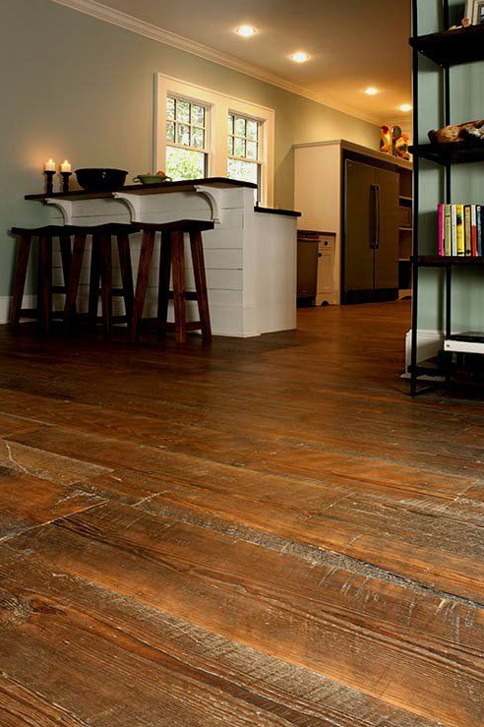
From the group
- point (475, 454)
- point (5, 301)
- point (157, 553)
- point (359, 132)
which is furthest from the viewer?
point (359, 132)

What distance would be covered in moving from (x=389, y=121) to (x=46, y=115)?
252 inches

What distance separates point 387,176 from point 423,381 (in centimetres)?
729

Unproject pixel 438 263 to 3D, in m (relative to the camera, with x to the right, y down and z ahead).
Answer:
(0.71, -0.36, 2.61)

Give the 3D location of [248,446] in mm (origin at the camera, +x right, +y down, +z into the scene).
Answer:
(17, 216, 1893)

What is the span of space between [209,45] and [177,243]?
3.79 meters

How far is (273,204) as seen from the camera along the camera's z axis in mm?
8583

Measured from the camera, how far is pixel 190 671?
0.82 metres

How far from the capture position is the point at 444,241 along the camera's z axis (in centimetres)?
259

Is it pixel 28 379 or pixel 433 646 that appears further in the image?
pixel 28 379

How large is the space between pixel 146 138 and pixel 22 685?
6.42m

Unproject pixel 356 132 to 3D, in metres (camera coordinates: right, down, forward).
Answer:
(1.61, -3.24, 10.18)

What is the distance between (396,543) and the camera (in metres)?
1.22

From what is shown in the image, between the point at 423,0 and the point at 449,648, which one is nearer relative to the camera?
the point at 449,648

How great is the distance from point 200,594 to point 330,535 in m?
0.31

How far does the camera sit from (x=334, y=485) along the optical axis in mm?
1552

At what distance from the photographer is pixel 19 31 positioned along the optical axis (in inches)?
218

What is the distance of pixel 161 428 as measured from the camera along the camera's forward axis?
2080 millimetres

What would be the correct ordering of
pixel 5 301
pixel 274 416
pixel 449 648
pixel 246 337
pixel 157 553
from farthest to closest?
pixel 5 301, pixel 246 337, pixel 274 416, pixel 157 553, pixel 449 648

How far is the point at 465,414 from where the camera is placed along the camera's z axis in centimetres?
234

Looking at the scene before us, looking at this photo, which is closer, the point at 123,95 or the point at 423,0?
the point at 423,0

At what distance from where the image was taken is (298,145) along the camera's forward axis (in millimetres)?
8862

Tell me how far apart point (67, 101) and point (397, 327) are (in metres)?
3.22
